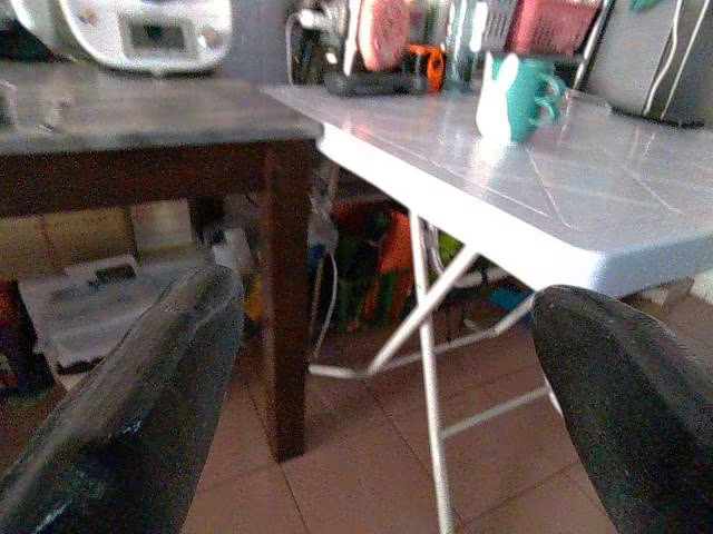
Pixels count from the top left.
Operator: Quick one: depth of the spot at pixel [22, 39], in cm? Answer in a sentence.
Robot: The depth of the spot at pixel [22, 39] is 85.5 cm.
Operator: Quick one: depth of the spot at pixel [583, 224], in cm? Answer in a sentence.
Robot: The depth of the spot at pixel [583, 224] is 36.1 cm.
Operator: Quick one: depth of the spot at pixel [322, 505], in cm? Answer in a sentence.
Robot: The depth of the spot at pixel [322, 505] is 88.4 cm.
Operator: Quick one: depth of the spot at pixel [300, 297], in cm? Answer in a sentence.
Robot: The depth of the spot at pixel [300, 297] is 75.7 cm.
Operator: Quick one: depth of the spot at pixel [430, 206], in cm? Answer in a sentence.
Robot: The depth of the spot at pixel [430, 206] is 43.2 cm.
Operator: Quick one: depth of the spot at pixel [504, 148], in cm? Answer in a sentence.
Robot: The depth of the spot at pixel [504, 148] is 55.8 cm.
